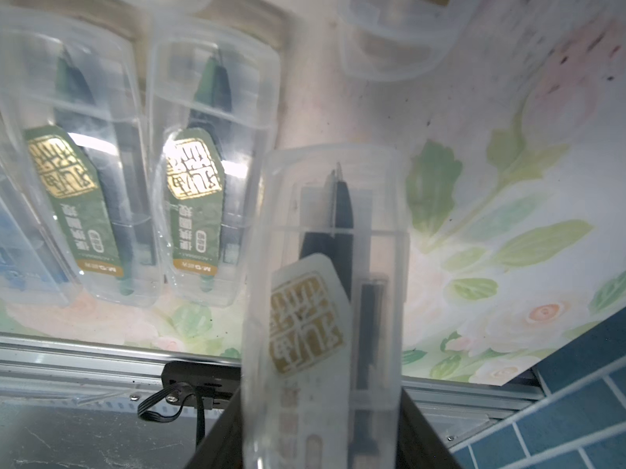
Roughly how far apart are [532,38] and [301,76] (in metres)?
0.087

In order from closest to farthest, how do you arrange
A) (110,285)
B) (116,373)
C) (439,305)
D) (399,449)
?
(399,449) → (110,285) → (439,305) → (116,373)

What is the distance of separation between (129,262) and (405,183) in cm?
15.3

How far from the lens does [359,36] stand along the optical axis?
97mm

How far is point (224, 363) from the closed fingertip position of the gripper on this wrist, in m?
0.172

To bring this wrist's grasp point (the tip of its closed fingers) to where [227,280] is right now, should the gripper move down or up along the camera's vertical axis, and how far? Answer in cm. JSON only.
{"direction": "up", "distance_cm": 2.7}

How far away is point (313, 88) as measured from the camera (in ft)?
0.357

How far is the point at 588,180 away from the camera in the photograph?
139mm

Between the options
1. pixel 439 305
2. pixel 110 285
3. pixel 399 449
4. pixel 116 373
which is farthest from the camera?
pixel 116 373

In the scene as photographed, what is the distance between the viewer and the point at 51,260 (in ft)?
0.475

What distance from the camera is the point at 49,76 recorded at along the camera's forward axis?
9.7 centimetres

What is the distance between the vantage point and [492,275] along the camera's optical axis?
0.596 feet

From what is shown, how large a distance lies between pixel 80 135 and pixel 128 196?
0.088 ft

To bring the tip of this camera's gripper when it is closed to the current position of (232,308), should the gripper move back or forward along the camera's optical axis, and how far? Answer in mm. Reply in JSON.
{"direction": "forward", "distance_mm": 98}

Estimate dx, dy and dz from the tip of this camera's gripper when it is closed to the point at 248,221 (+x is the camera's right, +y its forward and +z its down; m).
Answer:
(-0.033, 0.039, -0.059)

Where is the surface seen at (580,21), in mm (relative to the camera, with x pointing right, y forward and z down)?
(97, 98, -72)

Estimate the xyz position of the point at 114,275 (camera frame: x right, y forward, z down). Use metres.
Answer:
(-0.111, 0.146, 0.022)

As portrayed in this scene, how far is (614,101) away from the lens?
115 millimetres

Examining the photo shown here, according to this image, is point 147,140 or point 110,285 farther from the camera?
point 110,285

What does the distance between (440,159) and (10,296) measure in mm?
268

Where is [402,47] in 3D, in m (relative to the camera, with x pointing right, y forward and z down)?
(0.033, 0.099, -0.064)

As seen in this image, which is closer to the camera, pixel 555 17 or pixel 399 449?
pixel 399 449

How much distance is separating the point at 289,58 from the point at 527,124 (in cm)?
10.9

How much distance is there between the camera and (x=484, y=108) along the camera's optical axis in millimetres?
116

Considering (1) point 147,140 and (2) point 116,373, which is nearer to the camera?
(1) point 147,140

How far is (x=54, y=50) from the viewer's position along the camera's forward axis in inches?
3.77

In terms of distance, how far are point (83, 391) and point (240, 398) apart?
0.286 meters
